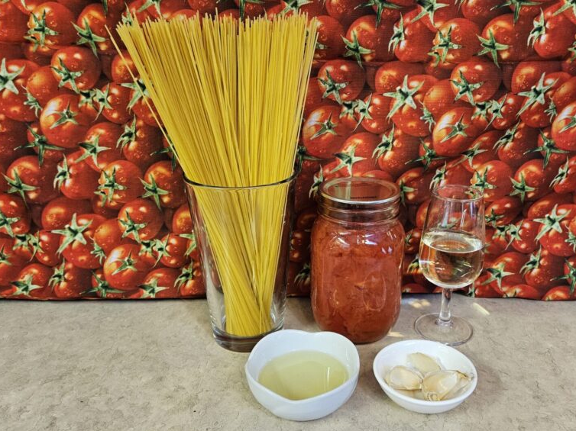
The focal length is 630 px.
A grasp on the white ceramic bowl at pixel x=299, y=344 requires a jaw opening of about 87mm.
Taking the dry spaghetti bundle and the tall drinking glass at pixel x=243, y=257 at their real sizes, the bigger is the dry spaghetti bundle.
The width of the wine glass at pixel x=450, y=256 is 51mm.
Width-wise, the glass jar comes in at 75mm.
End to end, the glass jar spans about 137mm.
